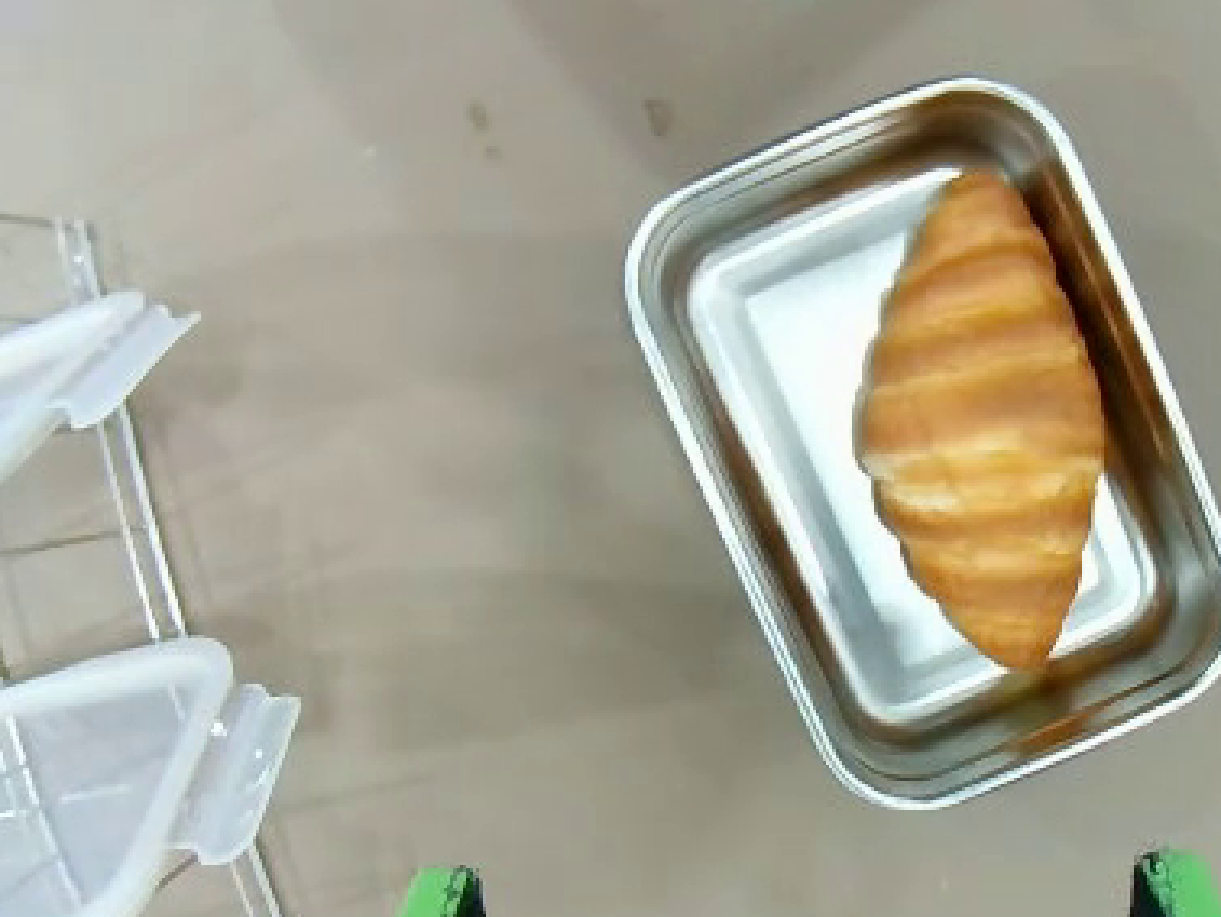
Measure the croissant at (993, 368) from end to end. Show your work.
Real size ≈ 12.2 cm
Edge pixels: (944, 614), (1026, 208)
Size in pixels = √((1026 - 944)² + (614 - 208)²) = 414 px
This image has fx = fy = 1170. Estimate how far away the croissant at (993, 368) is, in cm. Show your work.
Distance from the camera = focal length × real size / size in pixels = 1170 × 12.2 / 414 = 34.5 cm
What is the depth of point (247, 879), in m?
0.388
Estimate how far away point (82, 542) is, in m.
0.374
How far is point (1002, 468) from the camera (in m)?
0.319
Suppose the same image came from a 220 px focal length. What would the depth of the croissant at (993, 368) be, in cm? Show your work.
Distance from the camera = focal length × real size / size in pixels = 220 × 12.2 / 414 = 6.5 cm
